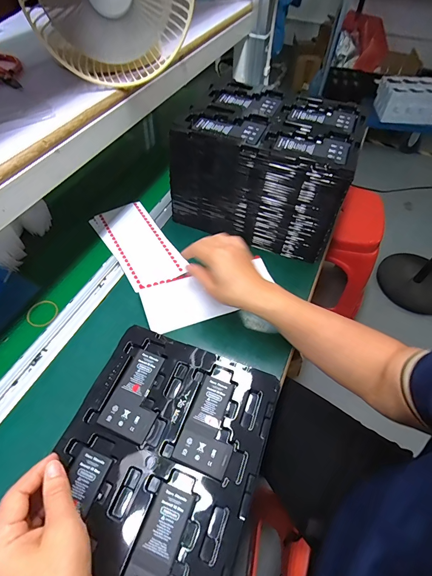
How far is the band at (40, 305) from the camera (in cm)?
48.7
